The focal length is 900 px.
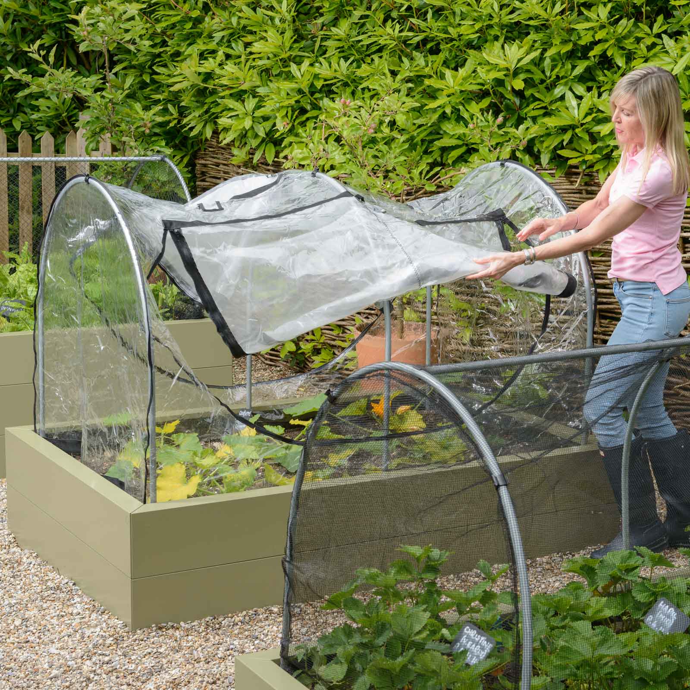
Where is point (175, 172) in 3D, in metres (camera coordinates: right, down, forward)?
(-1.11, -1.13, 5.92)

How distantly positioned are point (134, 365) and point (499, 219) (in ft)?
5.08

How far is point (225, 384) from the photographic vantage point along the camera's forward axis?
206 inches

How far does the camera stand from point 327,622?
2104 mm

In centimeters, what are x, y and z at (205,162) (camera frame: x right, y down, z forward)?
(-113, -148, 731)

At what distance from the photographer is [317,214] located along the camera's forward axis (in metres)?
3.27

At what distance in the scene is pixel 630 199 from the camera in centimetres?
276

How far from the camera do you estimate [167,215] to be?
3.28m

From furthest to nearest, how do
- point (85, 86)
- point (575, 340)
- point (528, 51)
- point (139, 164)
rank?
point (85, 86) → point (139, 164) → point (528, 51) → point (575, 340)

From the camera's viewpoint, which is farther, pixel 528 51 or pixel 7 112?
pixel 7 112

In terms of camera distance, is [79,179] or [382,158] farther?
[382,158]

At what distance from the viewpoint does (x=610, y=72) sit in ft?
13.9

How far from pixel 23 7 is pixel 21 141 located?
1520mm

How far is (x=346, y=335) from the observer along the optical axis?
602cm

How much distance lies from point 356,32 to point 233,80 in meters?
1.10

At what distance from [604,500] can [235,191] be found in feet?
7.33

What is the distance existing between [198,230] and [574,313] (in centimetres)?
163

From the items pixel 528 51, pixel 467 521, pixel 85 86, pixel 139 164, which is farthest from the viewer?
pixel 85 86

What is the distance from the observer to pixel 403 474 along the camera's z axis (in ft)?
6.68

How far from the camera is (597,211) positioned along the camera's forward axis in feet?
10.5

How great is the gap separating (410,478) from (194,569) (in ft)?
4.05

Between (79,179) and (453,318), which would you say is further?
(453,318)

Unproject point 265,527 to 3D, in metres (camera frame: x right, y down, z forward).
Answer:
(-0.27, 0.62, 3.07)
